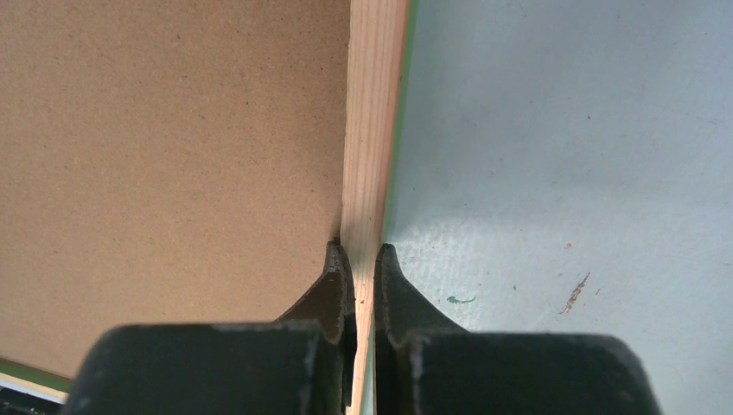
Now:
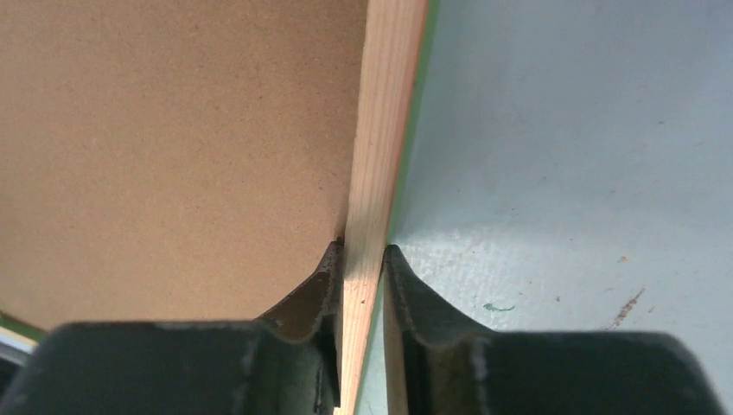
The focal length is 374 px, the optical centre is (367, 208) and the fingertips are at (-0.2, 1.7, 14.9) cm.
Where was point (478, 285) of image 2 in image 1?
[440, 279]
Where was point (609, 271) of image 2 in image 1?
[558, 258]
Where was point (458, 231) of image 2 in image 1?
[417, 228]
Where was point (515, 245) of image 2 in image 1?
[471, 238]
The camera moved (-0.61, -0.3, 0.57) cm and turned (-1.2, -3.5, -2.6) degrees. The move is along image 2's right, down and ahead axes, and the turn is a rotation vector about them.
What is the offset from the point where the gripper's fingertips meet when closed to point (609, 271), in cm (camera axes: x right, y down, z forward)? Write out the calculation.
Same point in image 1: (558, 258)
Lens distortion: small, but there's too little parallax to triangulate reliably
Depth ≈ 13.1 cm
Right of the camera ≈ 8.6 cm
Down from the camera ≈ 2.3 cm
From the fingertips = (right, down, depth) - fingertips = (8.6, 2.3, 13.1) - (-0.2, 1.7, 14.9) = (8.8, 0.6, -1.8) cm
Would the fingertips close on that exact spot? no
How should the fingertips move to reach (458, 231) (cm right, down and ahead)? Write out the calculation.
Same point in image 1: (417, 228)
Lens distortion: small
Without the rotation = (417, 228) rotated by (1.2, 3.5, 2.6) degrees = (440, 223)
Shift in x = 440 - 458 = -18 px
Pixels from centre = 440 - 367 = 73 px
Depth = (focal length * move right - pixels from centre * move ahead) / shift = (374 * (-0.61) - 73 * 0.57) / (-18) = (-228.14 - 41.61) / (-18) = -269.75 / (-18) = 15.0 cm
Right of the camera = (x - centre x) * depth / focal length = (458 - 367) * 15.0 / 374 = 3.6 cm
Down from the camera = (y - centre y) * depth / focal length = (231 - 208) * 15.0 / 374 = 0.9 cm
From the fingertips = (right, down, depth) - fingertips = (3.6, 0.9, 15.0) - (-0.2, 1.7, 14.9) = (3.8, -0.8, 0.1) cm
Would the fingertips close on that exact spot? maybe
